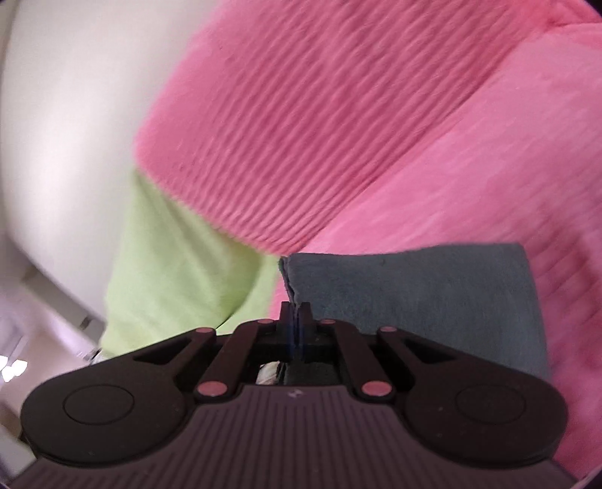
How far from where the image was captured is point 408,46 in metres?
0.281

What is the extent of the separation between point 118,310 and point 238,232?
0.875 meters

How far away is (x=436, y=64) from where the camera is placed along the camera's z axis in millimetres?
290

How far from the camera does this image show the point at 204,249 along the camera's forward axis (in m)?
0.665

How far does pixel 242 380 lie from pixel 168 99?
0.526 m

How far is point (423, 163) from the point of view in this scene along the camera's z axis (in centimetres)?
36.0

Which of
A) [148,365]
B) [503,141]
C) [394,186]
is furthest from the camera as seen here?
[394,186]

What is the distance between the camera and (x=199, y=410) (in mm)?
49

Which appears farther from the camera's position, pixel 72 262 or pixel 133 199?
pixel 72 262

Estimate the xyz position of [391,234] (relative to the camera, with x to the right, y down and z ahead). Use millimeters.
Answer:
(105, -20, 333)

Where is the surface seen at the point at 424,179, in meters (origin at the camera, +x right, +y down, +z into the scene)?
(0.157, -0.094, 0.339)

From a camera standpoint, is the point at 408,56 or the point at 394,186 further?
the point at 394,186

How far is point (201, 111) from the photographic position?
405 mm

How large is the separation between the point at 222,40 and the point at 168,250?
0.541 m

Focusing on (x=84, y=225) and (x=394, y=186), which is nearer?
(x=394, y=186)

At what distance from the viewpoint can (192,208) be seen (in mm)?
553

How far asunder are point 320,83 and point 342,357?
37.1 cm

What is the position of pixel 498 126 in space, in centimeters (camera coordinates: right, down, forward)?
(23.5, -15.2, 25.9)

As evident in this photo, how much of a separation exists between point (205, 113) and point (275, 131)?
12.8 cm

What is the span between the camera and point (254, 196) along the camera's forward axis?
492 mm

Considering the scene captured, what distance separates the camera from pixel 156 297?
84.3 centimetres

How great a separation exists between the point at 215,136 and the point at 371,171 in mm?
265

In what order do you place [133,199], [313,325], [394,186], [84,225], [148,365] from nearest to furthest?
[148,365], [313,325], [394,186], [133,199], [84,225]
